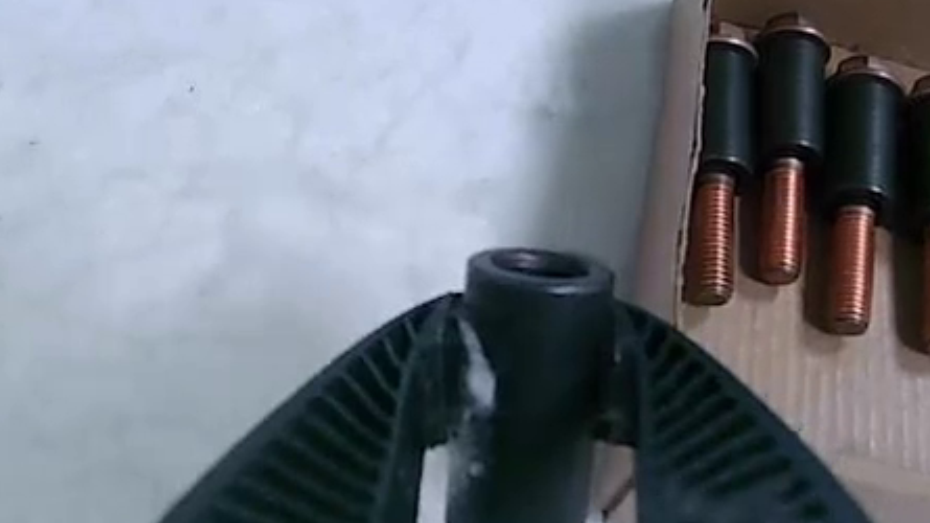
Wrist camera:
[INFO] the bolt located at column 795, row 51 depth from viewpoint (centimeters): 24
